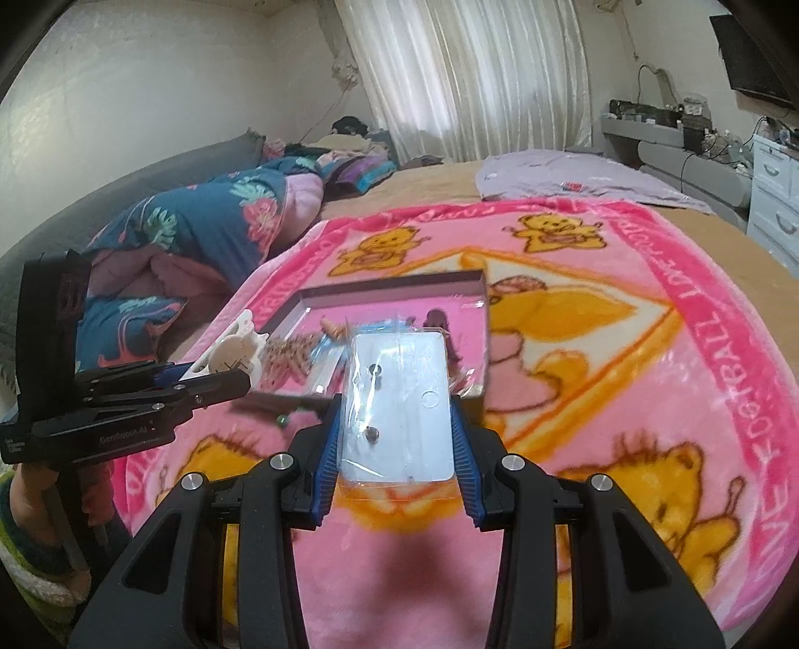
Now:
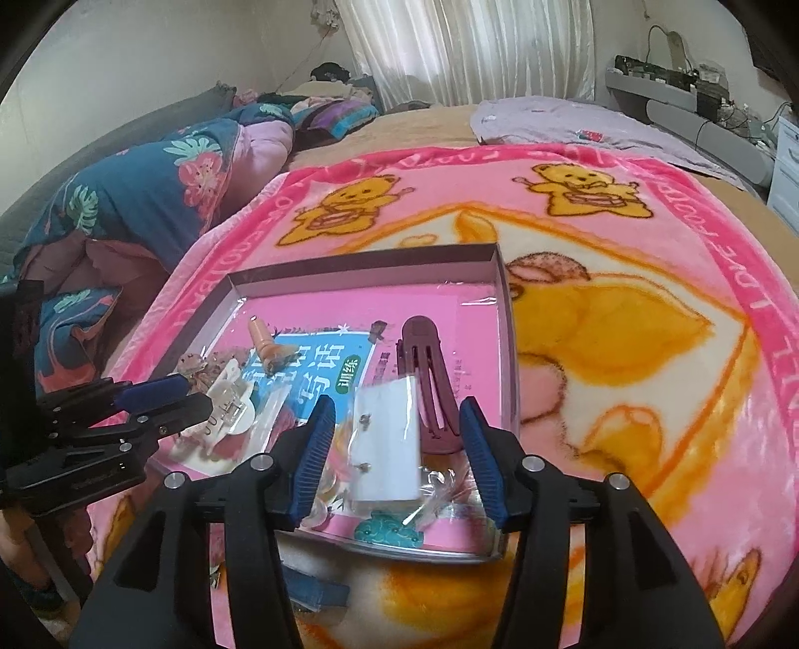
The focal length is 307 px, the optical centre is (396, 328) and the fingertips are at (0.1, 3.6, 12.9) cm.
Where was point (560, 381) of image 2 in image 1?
[520, 340]
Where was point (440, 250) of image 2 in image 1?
[446, 275]
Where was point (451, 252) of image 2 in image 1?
[454, 276]
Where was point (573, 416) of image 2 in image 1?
[527, 356]
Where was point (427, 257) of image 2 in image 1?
[437, 280]
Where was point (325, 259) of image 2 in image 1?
[370, 281]
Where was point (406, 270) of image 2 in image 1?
[422, 288]
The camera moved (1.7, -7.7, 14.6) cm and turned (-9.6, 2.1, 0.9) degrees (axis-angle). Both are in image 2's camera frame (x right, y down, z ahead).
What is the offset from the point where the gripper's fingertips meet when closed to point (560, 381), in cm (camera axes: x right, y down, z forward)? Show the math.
Match in image 1: (520, 340)
Lens distortion: significant, but it mostly cancels in the depth
With the camera's turn undone = (520, 340) rotated by (9.6, -2.1, -0.9) degrees = (508, 287)
Shift in y = 287 − 381 = -94 px
Pixels from centre = 287 − 328 = -41 px
Depth = (focal length × move down − pixels from centre × move ahead) ÷ shift = (307 × (-7.7) − (-41) × 14.6) ÷ (-94) = (-2363.9 − (-598.6)) ÷ (-94) = -1765.3 ÷ (-94) = 18.8 cm
Right of the camera ≈ 11.4 cm
Down from the camera ≈ 3.7 cm
Offset = (right, down, depth) − fingertips = (11.4, 3.7, 18.8) − (0.1, 3.6, 12.9) = (11.3, 0.1, 5.9) cm
Between the fingers? no
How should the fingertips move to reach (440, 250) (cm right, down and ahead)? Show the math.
Match in image 1: (446, 275)
Lens distortion: small
With the camera's turn undone = (446, 275) rotated by (9.6, -2.1, -0.9) degrees = (435, 220)
Shift in y = 220 − 250 = -30 px
Pixels from centre = 220 − 328 = -108 px
Depth = (focal length × move down − pixels from centre × move ahead) ÷ shift = (307 × (-7.7) − (-108) × 14.6) ÷ (-30) = (-2363.9 − (-1576.8)) ÷ (-30) = -787.1 ÷ (-30) = 26.2 cm
Right of the camera ≈ 3.9 cm
Down from the camera ≈ -6.9 cm
Offset = (right, down, depth) − fingertips = (3.9, -6.9, 26.2) − (0.1, 3.6, 12.9) = (3.8, -10.5, 13.3) cm
Between the fingers? no
